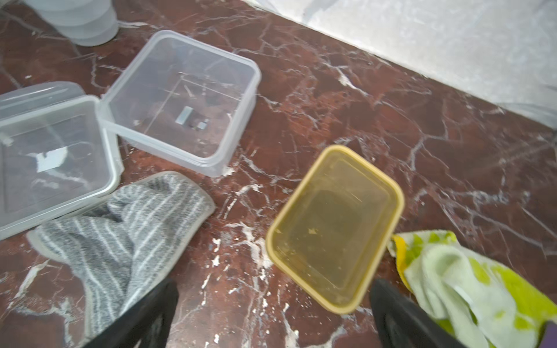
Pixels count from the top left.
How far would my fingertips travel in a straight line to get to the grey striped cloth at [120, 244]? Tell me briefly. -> Around 20.8 cm to the grey striped cloth at [120, 244].
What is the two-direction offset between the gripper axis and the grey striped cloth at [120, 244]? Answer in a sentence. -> To center the grey striped cloth at [120, 244] on the tool axis, the gripper moves 16.8 cm to the left and 7.3 cm down.
